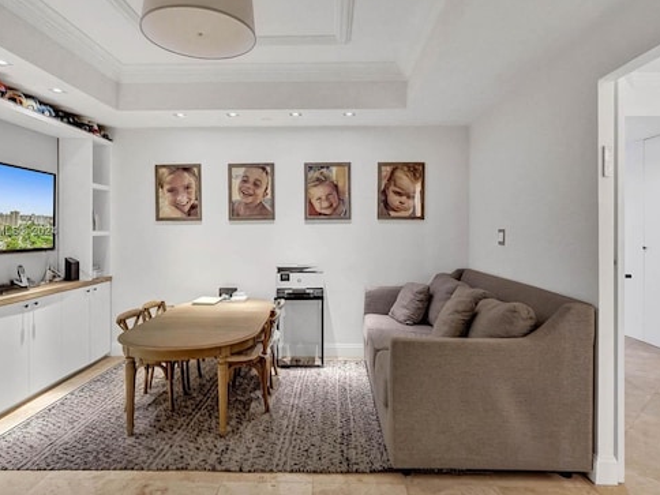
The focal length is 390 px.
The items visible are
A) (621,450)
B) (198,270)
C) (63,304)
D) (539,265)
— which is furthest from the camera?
(198,270)

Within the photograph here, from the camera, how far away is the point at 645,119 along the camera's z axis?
12.7 ft

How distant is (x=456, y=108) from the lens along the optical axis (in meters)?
3.59

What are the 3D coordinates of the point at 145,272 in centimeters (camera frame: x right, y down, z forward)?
(-206, 27, 427)

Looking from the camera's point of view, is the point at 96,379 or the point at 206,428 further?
the point at 96,379

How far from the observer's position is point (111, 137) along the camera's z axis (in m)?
4.13

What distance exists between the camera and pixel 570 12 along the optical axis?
6.52ft

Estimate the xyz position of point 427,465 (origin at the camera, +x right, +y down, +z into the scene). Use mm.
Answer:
(531, 1192, 2195)

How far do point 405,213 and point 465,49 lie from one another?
1999 mm

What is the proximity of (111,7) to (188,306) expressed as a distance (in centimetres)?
239

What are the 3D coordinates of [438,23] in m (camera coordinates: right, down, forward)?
(0.70, -1.46, 2.49)

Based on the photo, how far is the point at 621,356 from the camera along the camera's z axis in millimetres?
2151

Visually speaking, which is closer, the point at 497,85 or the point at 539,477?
the point at 539,477

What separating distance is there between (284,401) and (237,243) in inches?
71.5

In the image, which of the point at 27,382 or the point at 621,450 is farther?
the point at 27,382

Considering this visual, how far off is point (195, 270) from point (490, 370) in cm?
319

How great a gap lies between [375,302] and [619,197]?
92.4 inches

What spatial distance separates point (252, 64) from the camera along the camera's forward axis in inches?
134

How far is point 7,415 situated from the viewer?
2913 mm

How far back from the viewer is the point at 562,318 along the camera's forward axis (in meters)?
2.15

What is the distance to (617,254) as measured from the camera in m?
2.10

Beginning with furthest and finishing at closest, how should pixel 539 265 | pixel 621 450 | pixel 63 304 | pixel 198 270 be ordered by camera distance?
pixel 198 270
pixel 63 304
pixel 539 265
pixel 621 450

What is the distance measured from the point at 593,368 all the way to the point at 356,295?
2.40 metres
